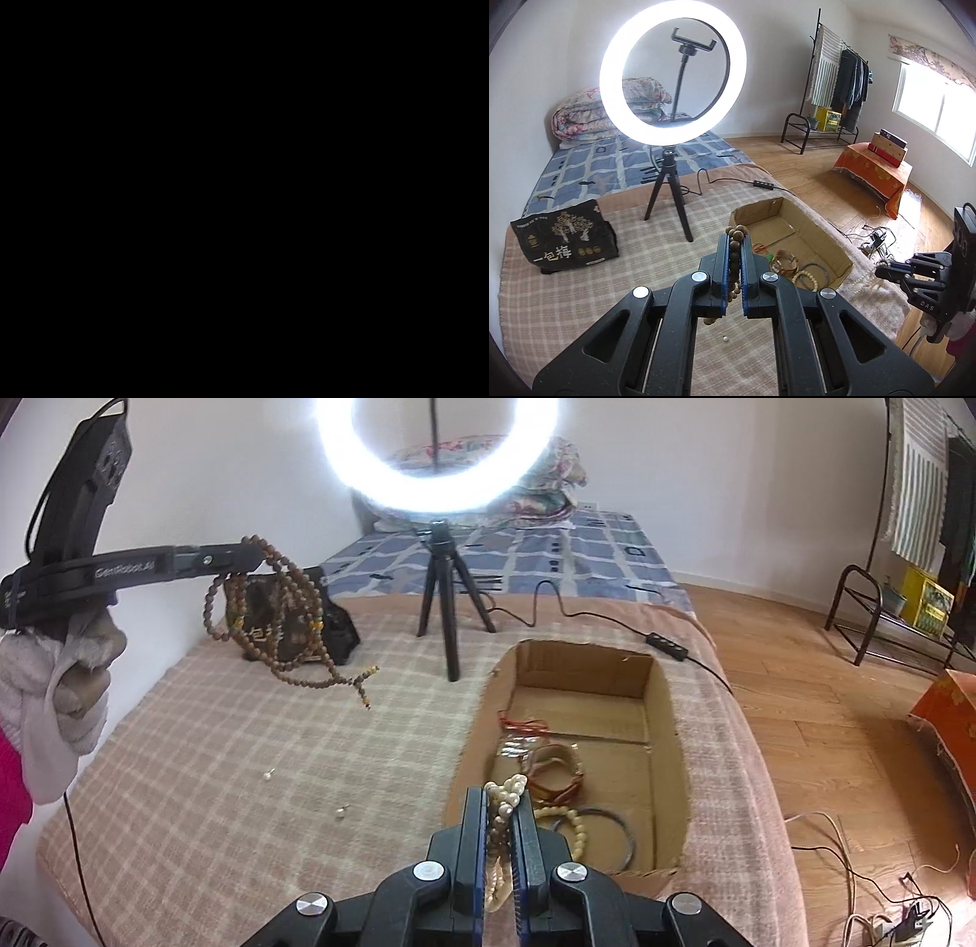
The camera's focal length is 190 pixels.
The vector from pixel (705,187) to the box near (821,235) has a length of three hundred sixty-three millimetres.
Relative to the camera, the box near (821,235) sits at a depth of three hundred ninety-two millimetres.
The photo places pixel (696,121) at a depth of three hundred twenty-three millimetres.
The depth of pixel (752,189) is six hundred four millimetres.
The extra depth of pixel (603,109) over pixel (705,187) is one hundred ninety-five millimetres.
